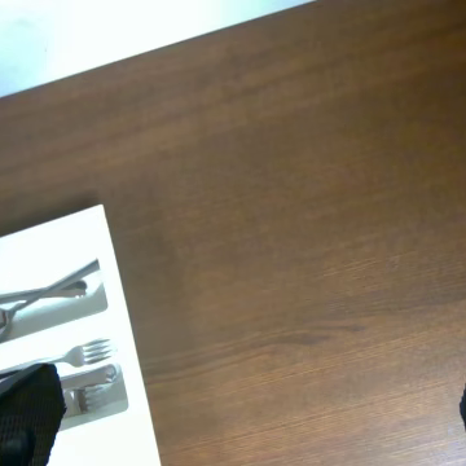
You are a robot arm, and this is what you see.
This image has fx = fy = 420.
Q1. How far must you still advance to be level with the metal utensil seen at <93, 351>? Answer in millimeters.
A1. 298 millimeters

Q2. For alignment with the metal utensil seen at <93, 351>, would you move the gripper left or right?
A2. left

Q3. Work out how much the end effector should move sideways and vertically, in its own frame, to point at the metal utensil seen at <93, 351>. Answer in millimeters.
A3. 186 millimeters left / 246 millimeters down

